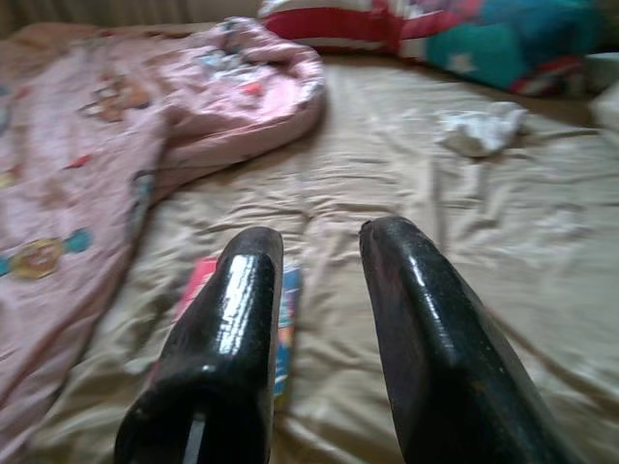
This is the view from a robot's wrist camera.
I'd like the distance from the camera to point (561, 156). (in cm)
Point (561, 156) sits about 72.2 cm away.

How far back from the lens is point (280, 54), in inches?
That's 40.3 in.

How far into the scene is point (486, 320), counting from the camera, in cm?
The depth is 6.5 cm.

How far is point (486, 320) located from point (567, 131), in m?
Around 0.891 m, point to point.

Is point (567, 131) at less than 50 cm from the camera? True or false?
false

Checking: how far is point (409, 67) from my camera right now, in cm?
About 100.7 cm from the camera.

